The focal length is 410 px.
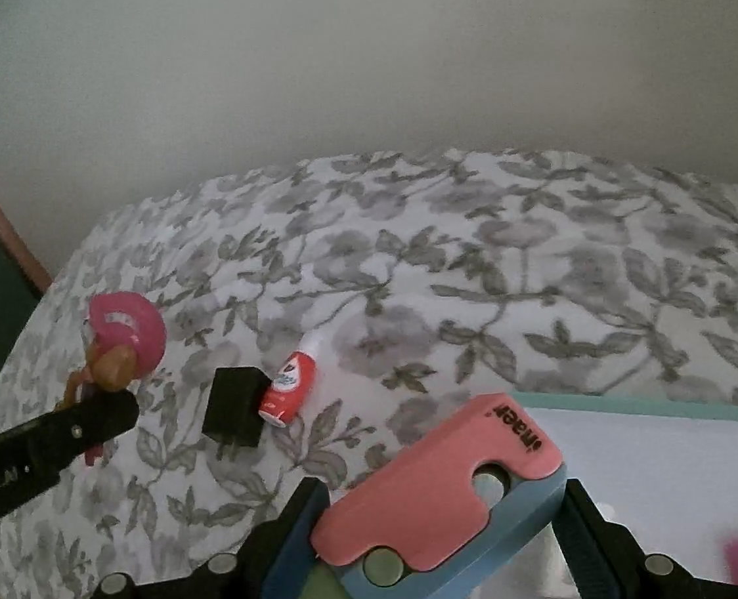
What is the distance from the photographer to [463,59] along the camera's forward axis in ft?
1.33

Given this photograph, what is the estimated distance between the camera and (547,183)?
36.9 centimetres

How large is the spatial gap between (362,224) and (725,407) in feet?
1.12

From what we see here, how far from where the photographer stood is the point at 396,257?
343mm

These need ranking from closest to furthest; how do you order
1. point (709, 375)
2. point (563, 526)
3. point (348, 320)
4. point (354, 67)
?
point (563, 526)
point (709, 375)
point (348, 320)
point (354, 67)

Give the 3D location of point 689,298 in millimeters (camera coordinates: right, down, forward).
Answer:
(239, -12, 238)

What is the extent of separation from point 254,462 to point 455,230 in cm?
25.1

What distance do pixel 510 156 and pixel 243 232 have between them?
0.32 m

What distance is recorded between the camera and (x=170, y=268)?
47.5 centimetres

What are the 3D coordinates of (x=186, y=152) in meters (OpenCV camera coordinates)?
(-0.320, -0.265, 0.623)

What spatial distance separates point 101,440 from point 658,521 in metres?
0.27

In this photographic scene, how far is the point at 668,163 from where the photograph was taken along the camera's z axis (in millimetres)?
380

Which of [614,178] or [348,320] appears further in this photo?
[614,178]

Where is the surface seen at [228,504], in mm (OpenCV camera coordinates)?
(-102, 134, 241)

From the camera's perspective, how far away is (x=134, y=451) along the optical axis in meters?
0.30

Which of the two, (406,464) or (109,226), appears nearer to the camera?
(406,464)

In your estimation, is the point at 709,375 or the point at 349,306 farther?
the point at 349,306

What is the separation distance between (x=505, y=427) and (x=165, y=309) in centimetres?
41.5

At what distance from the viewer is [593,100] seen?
1.237ft

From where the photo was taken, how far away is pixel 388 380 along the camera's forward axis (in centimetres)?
26.9

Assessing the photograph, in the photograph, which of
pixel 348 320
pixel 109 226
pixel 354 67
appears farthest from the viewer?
pixel 109 226

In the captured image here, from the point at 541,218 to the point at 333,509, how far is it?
0.31 m

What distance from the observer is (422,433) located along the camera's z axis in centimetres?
23.6
